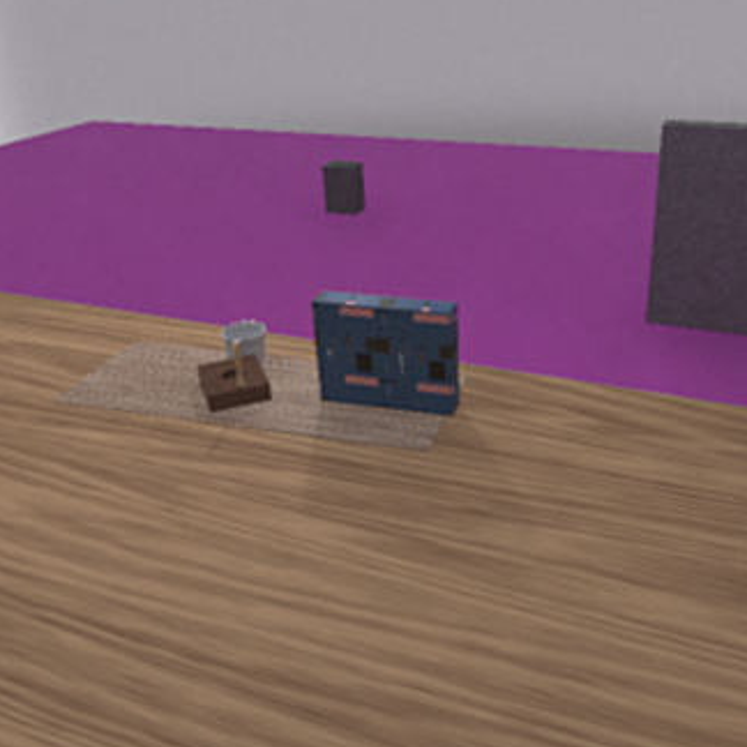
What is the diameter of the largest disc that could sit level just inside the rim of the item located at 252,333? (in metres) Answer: about 0.062 m
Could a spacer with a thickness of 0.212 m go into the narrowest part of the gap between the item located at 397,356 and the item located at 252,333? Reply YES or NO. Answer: NO
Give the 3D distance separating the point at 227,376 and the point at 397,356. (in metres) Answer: about 0.270 m
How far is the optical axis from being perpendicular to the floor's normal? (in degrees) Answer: about 27°
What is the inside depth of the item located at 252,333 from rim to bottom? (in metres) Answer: about 0.049 m
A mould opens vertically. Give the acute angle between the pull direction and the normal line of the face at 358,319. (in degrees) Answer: about 90°
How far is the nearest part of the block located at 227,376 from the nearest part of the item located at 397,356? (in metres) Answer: about 0.069 m
